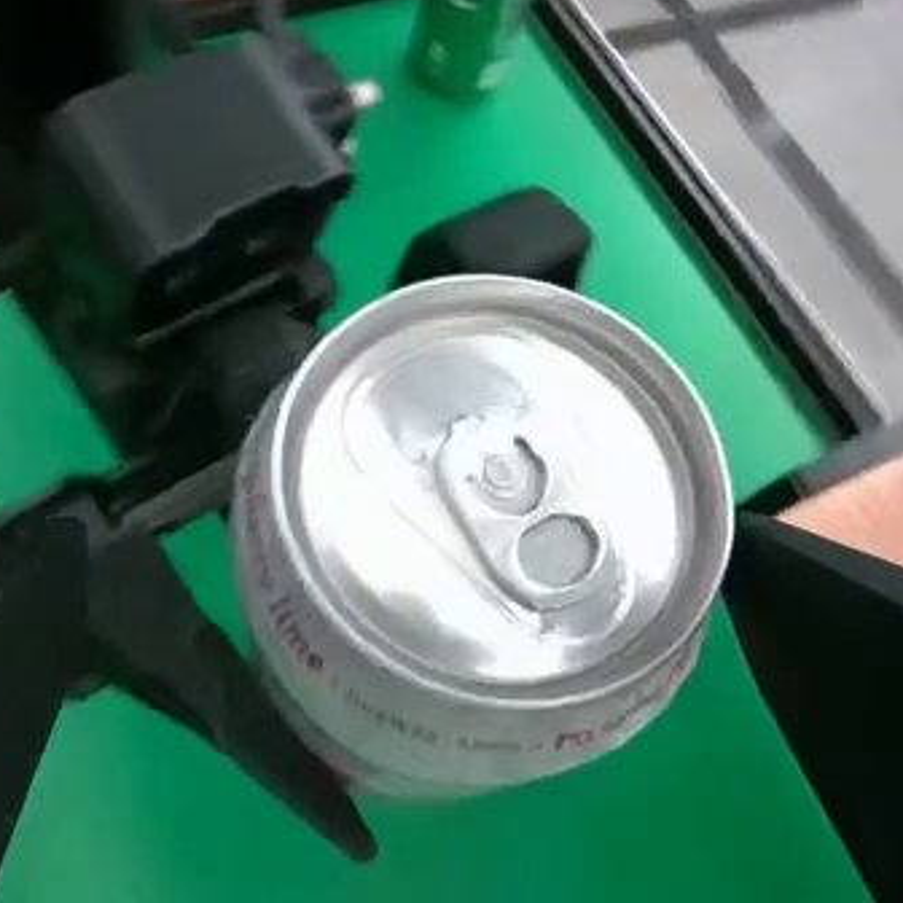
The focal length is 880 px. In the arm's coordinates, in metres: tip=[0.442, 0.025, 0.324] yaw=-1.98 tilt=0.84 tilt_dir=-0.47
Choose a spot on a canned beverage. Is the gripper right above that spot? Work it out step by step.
Canned beverage: pixel (487, 552)
Where the gripper would land: (425, 558)
Error right in the image ≈ 0.006 m
Error up in the image ≈ -0.002 m
Image right, in the arm's axes = (cos(yaw), sin(yaw)) = (cos(-1.98), sin(-1.98)) = (-0.398, -0.917)
Image up, in the arm's axes = (-sin(yaw), cos(yaw)) = (0.917, -0.398)
Move = error right × image right + error up × image up = 0.006 × (-0.398, -0.917) + (-0.002) × (0.917, -0.398) = (-0.004, -0.005) m
Goal = tip + move = (0.442, 0.025) + (-0.004, -0.005) = (0.438, 0.020) m
Distance to move = √((-0.004)² + (-0.005)²) = 0.006 m
Lined up (within 0.02 m)? 0.006 < 0.02, so yes
